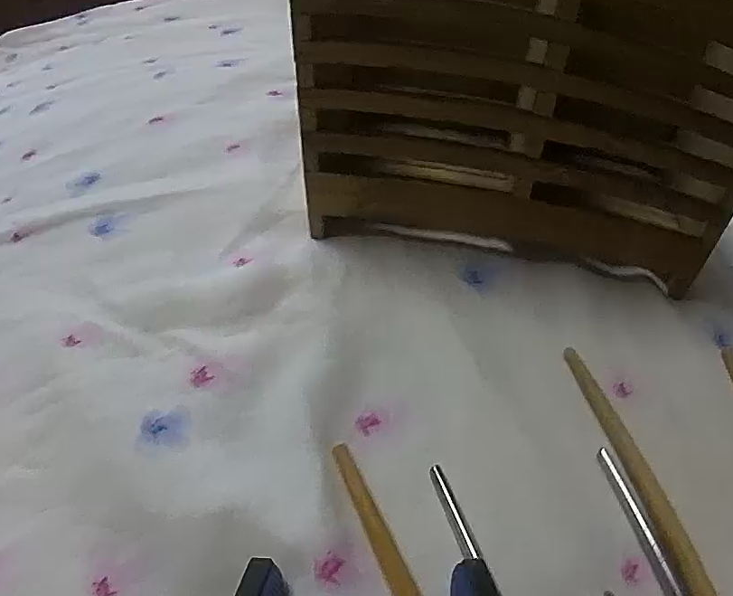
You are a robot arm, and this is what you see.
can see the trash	no
point x=377, y=367 distance to camera	0.155 m
the slatted wooden utensil holder located at x=531, y=87 to point x=282, y=22 straight line	0.262 m
lens-to-wooden chopstick located at x=391, y=566 distance	0.116 m
